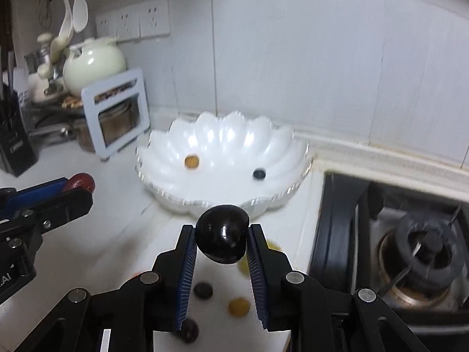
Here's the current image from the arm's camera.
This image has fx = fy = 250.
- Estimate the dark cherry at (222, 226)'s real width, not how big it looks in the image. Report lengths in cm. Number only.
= 2.5
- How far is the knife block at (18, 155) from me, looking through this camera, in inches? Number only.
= 17.9
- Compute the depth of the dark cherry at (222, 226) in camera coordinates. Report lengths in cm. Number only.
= 11.1
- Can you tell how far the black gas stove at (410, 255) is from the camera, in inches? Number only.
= 8.1
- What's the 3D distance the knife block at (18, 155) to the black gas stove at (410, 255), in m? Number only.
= 0.776
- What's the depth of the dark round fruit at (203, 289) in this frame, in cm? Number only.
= 24.3
